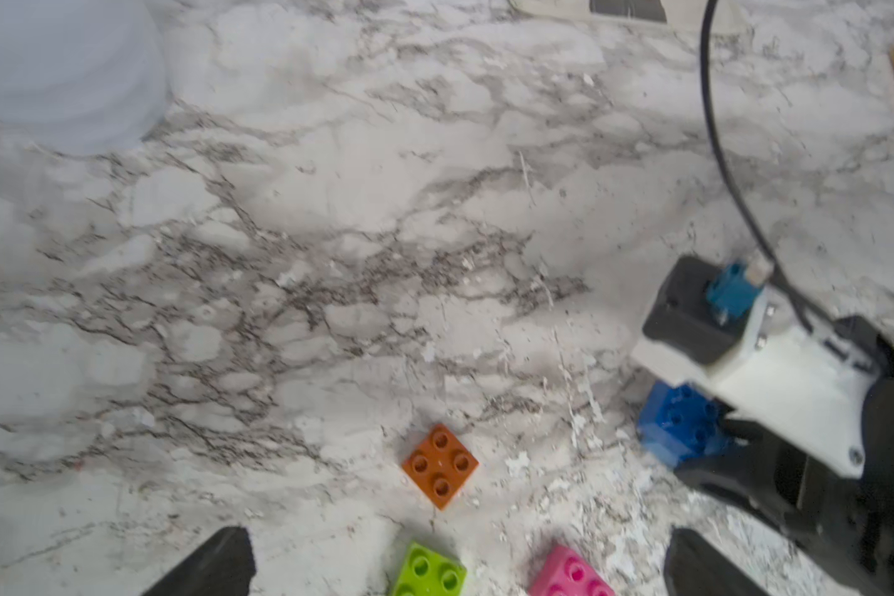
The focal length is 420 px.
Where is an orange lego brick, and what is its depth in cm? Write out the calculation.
Location: (438, 464)
Edge pixels: (417, 447), (462, 484)
Apparent size = sqrt((462 - 417)^2 + (484 - 447)^2) = 58 px
Physical size: about 3.0 cm
Distance = focal length * physical size / apparent size = 420 * 3.0 / 58 = 21.7 cm
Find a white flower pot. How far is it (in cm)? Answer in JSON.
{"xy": [41, 41], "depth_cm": 19.3}
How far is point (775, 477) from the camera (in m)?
0.171
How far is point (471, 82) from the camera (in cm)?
33.9
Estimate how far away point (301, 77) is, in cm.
31.7
